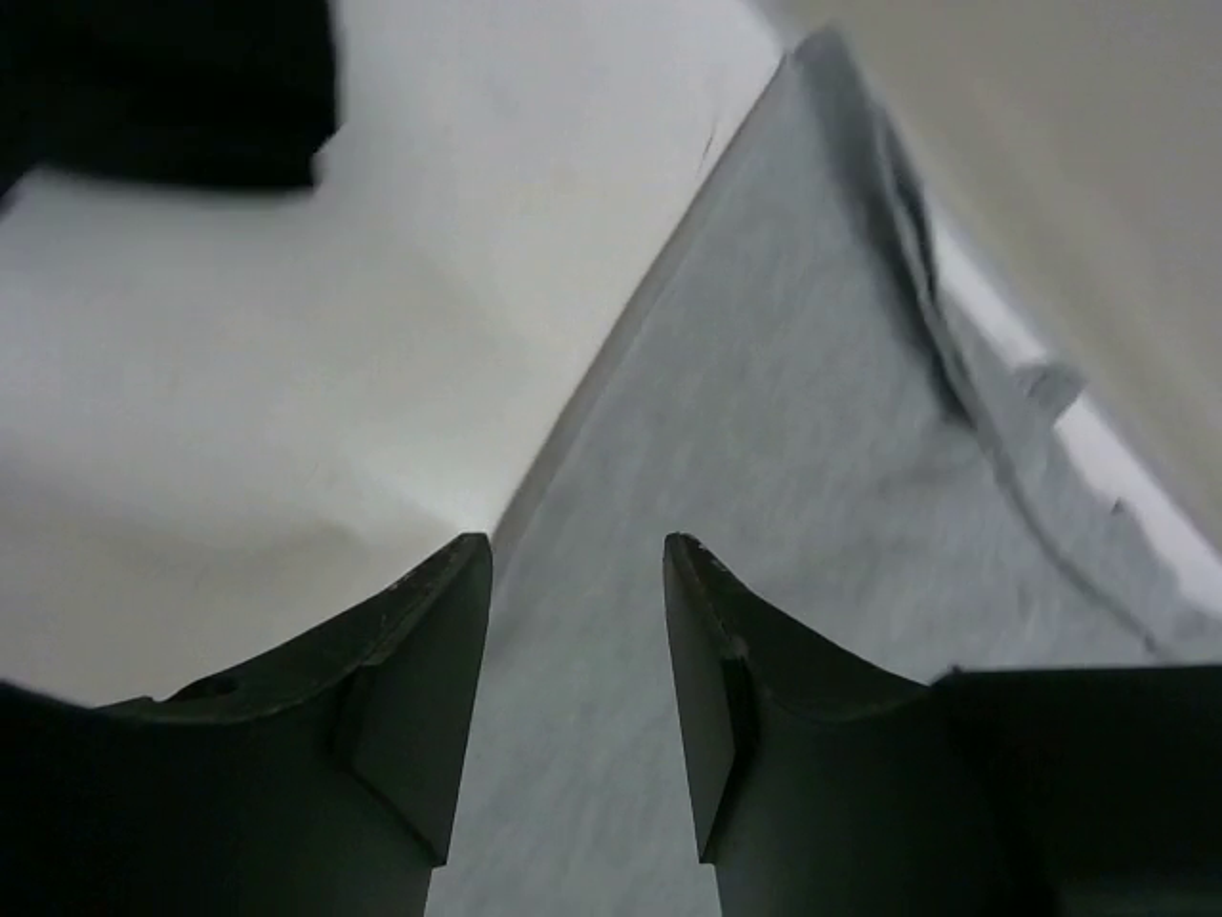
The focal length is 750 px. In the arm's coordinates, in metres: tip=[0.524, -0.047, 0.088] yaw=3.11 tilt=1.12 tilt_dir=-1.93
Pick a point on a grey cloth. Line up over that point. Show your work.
Grey cloth: at (799, 411)
Where the gripper would land: (447, 558)
Offset right in the picture ≈ 0.133 m
Offset up in the picture ≈ 0.055 m
Picture right, in the arm's axes = (cos(yaw), sin(yaw)) = (cos(3.11), sin(3.11)) = (-1.000, 0.032)
Picture up, in the arm's axes = (-sin(yaw), cos(yaw)) = (-0.032, -1.000)
Move = offset right × picture right + offset up × picture up = 0.133 × (-1.000, 0.032) + 0.055 × (-0.032, -1.000) = (-0.135, -0.051) m
Goal = tip + move = (0.524, -0.047) + (-0.135, -0.051) = (0.389, -0.098) m
Length of the move = √((-0.135)² + (-0.051)²) = 0.144 m
Lined up already (within 0.02 m)? 0.144 ≥ 0.02, so no
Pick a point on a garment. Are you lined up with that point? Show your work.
Garment: at (197, 94)
Where the gripper would land: (447, 558)
Offset right in the picture ≈ -0.070 m
Offset up in the picture ≈ 0.100 m
Picture right, in the arm's axes = (cos(yaw), sin(yaw)) = (cos(3.11), sin(3.11)) = (-1.000, 0.032)
Picture up, in the arm's axes = (-sin(yaw), cos(yaw)) = (-0.032, -1.000)
Move = offset right × picture right + offset up × picture up = -0.070 × (-1.000, 0.032) + 0.100 × (-0.032, -1.000) = (0.067, -0.102) m
Goal = tip + move = (0.524, -0.047) + (0.067, -0.102) = (0.591, -0.149) m
Length of the move = √(0.067² + (-0.102)²) = 0.122 m
Lined up (within 0.02 m)? 0.122 ≥ 0.02, so no
